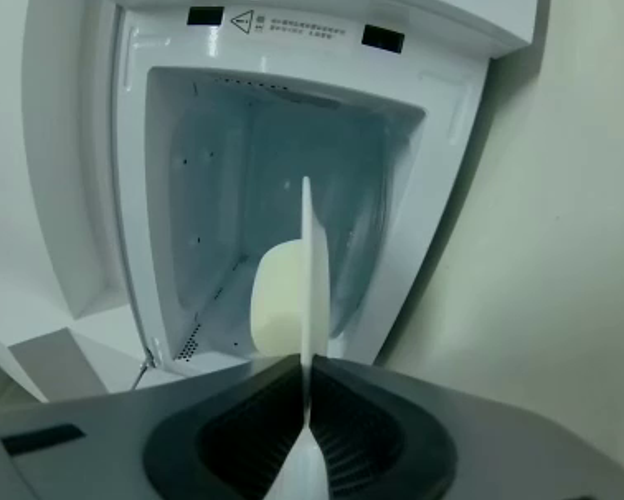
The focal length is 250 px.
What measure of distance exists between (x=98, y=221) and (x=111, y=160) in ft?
2.04

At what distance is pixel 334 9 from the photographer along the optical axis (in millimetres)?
97

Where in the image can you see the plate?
[309, 259]

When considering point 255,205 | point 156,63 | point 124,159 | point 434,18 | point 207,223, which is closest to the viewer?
point 434,18

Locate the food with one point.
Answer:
[276, 302]

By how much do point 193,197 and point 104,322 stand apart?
0.61 m

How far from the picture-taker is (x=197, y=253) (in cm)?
31.3

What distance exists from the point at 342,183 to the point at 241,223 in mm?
193

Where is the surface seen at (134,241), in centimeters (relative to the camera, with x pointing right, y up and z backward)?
(-14.4, 0.6, -17.8)

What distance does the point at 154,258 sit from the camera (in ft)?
0.62

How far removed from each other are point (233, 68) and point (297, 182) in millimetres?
296

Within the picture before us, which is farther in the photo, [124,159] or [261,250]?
[261,250]

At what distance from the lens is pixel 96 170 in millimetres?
500

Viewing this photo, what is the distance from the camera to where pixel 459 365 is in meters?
0.14

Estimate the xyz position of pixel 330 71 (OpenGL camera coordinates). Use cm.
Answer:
(1.0, 9.8, -11.9)

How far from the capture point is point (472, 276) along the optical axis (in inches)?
5.59

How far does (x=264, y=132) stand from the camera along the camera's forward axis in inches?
14.77

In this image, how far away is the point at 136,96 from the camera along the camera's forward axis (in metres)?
0.13

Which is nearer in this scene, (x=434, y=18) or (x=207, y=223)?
(x=434, y=18)
